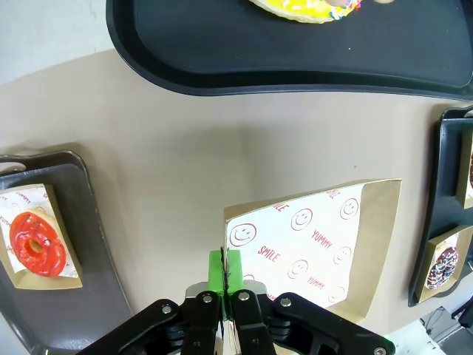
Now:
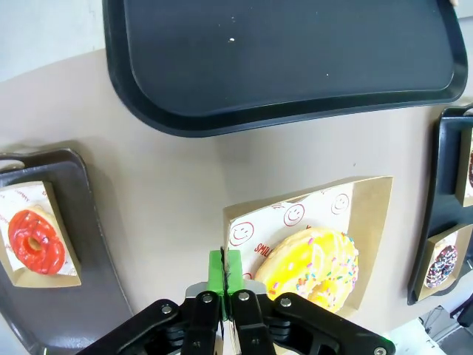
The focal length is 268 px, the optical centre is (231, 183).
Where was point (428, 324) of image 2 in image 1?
[429, 325]
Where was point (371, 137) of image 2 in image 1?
[372, 140]
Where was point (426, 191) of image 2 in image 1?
[426, 193]
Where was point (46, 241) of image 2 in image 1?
[47, 243]
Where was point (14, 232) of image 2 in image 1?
[15, 234]
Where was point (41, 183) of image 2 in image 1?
[42, 185]
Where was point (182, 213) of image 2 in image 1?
[184, 215]
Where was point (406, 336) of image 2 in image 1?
[407, 337]
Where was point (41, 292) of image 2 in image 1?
[42, 294]
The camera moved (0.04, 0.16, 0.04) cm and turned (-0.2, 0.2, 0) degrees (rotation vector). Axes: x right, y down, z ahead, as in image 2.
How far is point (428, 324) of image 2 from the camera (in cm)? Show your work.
Same point in image 1: (429, 325)
Lens distortion: too large to triangulate
Depth ≈ 182.2 cm
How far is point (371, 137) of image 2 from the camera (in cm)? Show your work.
Same point in image 1: (372, 140)
Lens distortion: too large to triangulate
Depth ≈ 32.8 cm
